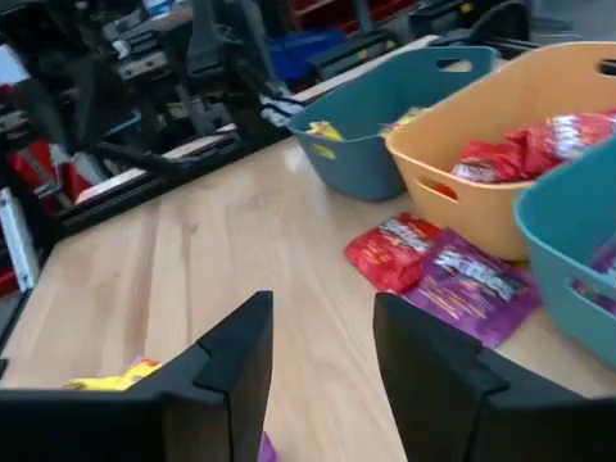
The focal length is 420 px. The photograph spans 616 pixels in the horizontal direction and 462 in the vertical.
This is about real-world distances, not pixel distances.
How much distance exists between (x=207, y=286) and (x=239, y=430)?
0.36 m

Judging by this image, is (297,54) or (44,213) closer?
(44,213)

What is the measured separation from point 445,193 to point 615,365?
149mm

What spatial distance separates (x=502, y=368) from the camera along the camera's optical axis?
67 mm

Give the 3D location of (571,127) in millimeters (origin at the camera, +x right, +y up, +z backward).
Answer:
(189, 74, -308)

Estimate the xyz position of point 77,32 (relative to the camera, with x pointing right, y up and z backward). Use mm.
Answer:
(-198, 170, -349)

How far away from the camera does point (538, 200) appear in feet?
0.82

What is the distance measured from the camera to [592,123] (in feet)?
1.00

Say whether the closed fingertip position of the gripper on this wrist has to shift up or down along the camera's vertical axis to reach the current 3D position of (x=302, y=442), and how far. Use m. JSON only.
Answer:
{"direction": "down", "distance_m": 0.108}

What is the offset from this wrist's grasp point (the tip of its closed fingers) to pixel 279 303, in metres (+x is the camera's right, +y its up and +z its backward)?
(-0.030, -0.042, -0.247)

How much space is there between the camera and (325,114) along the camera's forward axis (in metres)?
0.49

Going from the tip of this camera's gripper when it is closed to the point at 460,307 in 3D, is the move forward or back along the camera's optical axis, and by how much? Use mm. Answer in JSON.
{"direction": "forward", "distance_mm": 171}

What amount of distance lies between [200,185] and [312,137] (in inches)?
10.07

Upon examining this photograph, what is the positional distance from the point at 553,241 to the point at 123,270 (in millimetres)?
439

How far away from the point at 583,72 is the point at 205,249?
1.314 ft

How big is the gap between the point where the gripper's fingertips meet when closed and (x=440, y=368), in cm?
4.2

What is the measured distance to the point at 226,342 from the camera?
7.4 centimetres

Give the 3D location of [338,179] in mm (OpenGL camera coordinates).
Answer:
(31, 54, -438)

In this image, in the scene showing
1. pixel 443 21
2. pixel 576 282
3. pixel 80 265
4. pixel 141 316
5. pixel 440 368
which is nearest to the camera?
pixel 440 368

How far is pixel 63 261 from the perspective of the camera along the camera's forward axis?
57.3 cm

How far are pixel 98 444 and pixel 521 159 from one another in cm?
32.8

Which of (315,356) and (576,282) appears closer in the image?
(576,282)

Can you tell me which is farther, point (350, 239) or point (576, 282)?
point (350, 239)

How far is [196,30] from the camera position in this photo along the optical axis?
0.55 meters

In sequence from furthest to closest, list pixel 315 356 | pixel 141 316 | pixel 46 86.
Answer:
1. pixel 141 316
2. pixel 46 86
3. pixel 315 356

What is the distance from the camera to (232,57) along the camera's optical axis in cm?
56.4

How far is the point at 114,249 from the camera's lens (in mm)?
546
